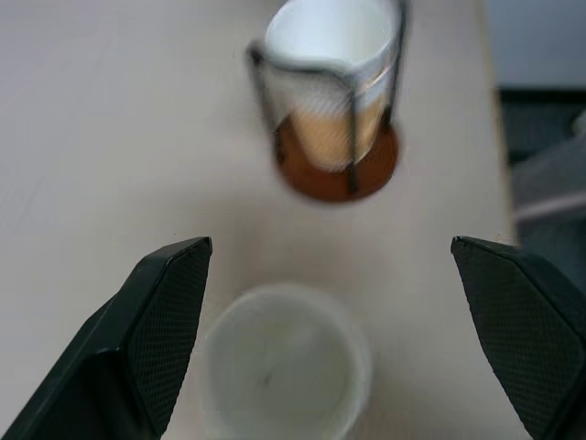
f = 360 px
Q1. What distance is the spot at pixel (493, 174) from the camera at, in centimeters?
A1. It's roughly 27.0cm from the lens.

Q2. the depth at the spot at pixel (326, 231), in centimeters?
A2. Depth: 26.8cm.

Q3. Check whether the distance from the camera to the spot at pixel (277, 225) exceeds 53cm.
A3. no

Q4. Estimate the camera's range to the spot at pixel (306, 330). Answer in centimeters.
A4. Close to 23.7cm.

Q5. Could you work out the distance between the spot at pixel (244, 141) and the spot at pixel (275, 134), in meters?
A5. My estimate is 0.027m.

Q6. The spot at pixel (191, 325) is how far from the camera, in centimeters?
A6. Approximately 8.7cm.

